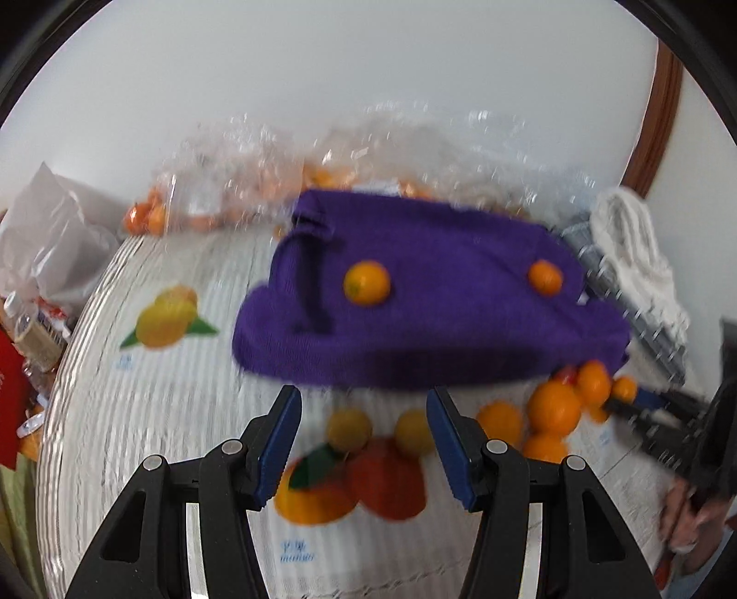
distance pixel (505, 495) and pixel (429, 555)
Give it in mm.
Close to 95 mm.
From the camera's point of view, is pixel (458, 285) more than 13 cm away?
yep
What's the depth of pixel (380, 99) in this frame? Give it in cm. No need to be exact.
About 29 cm.
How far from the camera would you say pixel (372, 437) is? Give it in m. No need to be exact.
The depth is 0.15 m.
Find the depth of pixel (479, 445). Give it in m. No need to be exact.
Its depth is about 0.08 m.
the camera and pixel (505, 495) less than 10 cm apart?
yep
